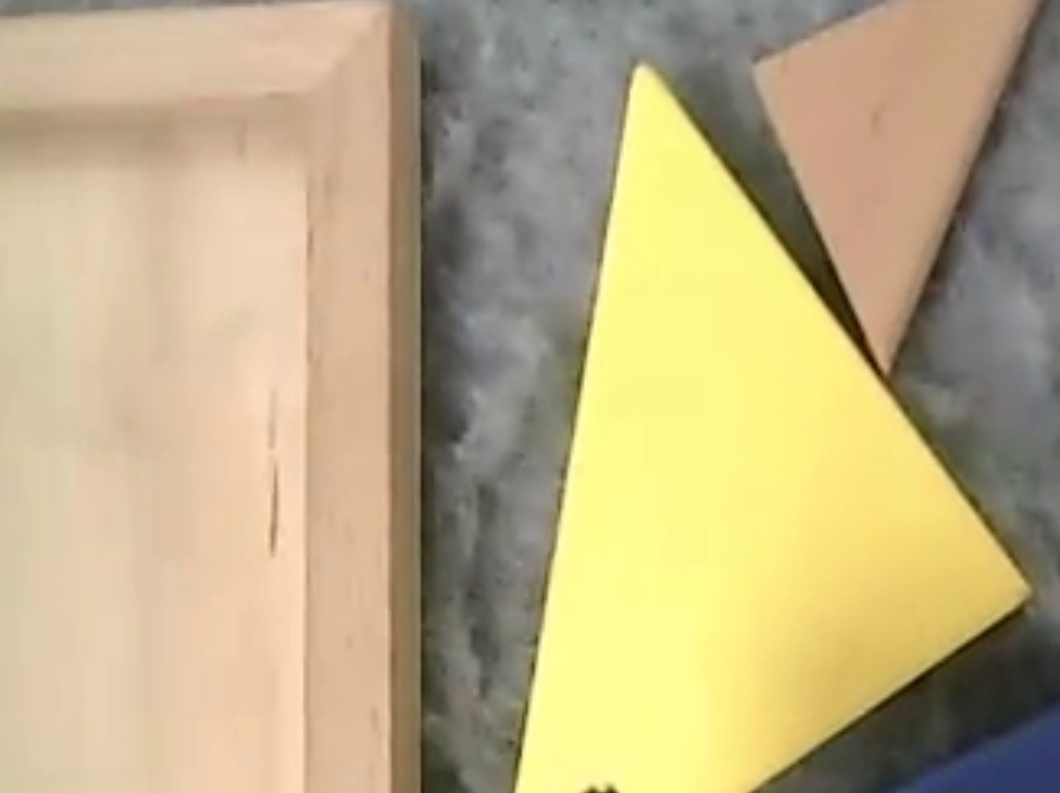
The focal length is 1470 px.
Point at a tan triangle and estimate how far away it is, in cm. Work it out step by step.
Position in the image: (878, 102)
Opposite edges: (765, 62), (976, 148)
Apparent span = sqrt((976 - 765)**2 + (148 - 62)**2) = 228 px
Physical span ~ 2.4 cm
Depth = focal length * physical span / apparent span = 1470 * 2.4 / 228 = 15.5 cm
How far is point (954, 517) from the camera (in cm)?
15.0
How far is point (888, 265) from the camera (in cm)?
15.1
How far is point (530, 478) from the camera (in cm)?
16.4
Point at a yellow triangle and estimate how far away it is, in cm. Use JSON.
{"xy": [777, 559], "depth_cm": 15.3}
